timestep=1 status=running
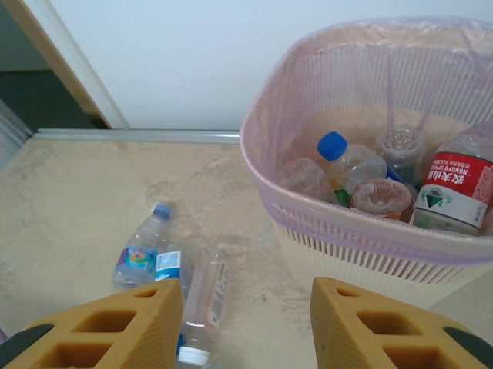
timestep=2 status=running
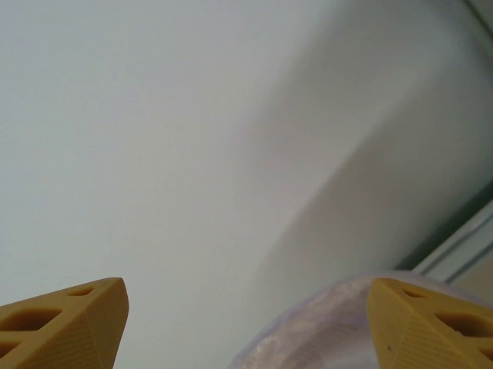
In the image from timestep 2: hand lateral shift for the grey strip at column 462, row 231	right: 30 centimeters
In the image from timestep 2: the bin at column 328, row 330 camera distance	17 centimeters
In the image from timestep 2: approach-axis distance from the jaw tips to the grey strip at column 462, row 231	27 centimeters
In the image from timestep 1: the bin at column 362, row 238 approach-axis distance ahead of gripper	12 centimeters
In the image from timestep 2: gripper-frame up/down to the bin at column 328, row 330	down: 8 centimeters
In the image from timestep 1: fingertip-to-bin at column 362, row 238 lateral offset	right: 9 centimeters
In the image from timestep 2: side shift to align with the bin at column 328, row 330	right: 5 centimeters
